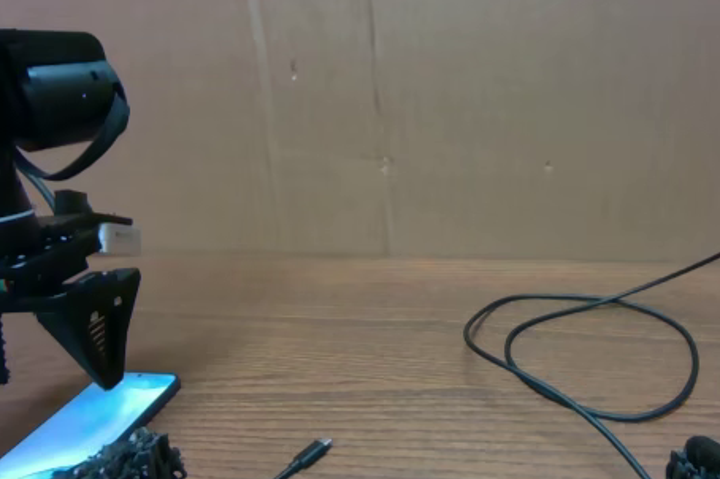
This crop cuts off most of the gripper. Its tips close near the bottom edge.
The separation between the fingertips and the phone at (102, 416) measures 39.2 cm.
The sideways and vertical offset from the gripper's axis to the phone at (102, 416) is 25.1 cm left and 19.0 cm down.
